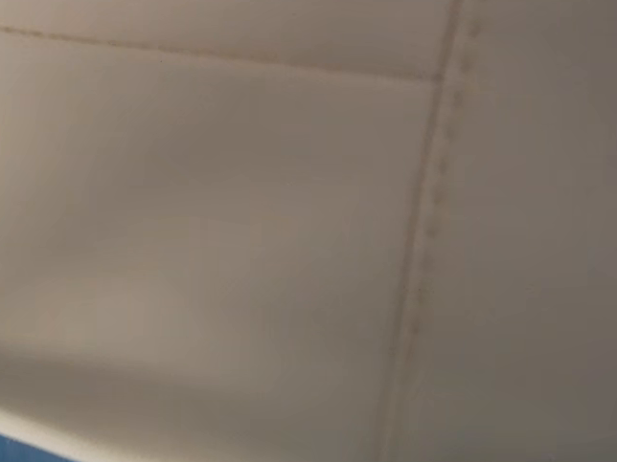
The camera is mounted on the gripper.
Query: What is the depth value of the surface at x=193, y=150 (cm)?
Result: 10.1 centimeters
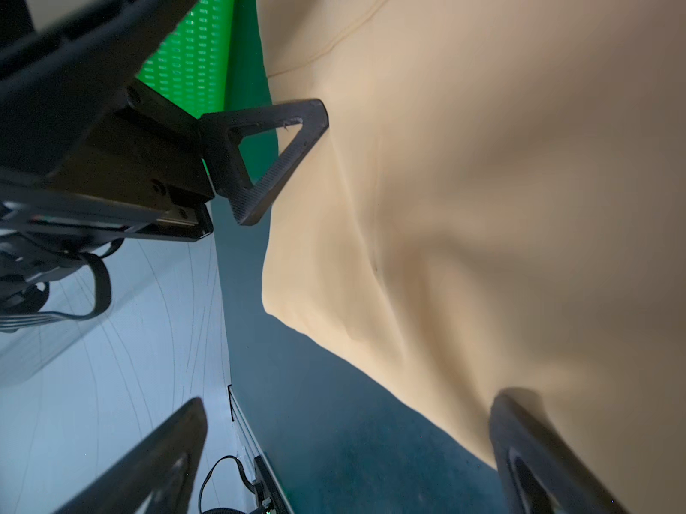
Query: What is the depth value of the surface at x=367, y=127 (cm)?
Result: 12.8 centimeters
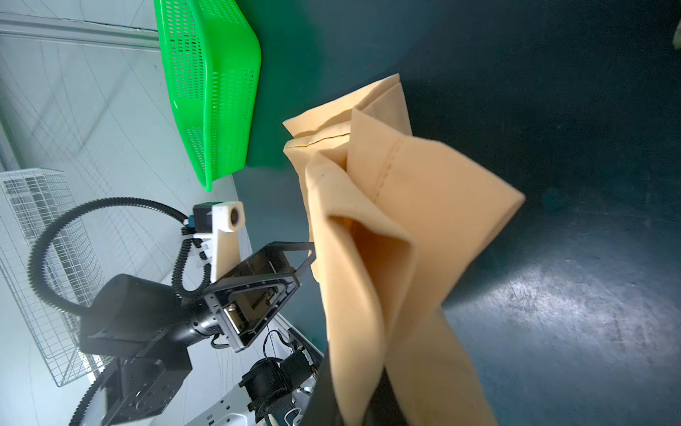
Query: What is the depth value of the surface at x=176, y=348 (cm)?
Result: 29.5 centimeters
